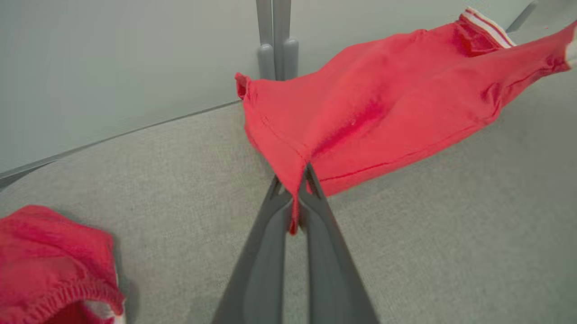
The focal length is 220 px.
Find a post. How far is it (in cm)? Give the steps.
Location: (276, 40)
Opposite edges: (273, 40), (295, 40)
Size in the image = 295 - 273 = 22 px
Actual size ≈ 5.2 cm
Distance from the camera = focal length * actual size / size in the image = 220 * 5.2 / 22 = 52.0 cm
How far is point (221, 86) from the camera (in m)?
0.553
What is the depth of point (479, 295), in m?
0.182
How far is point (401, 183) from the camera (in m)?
0.232
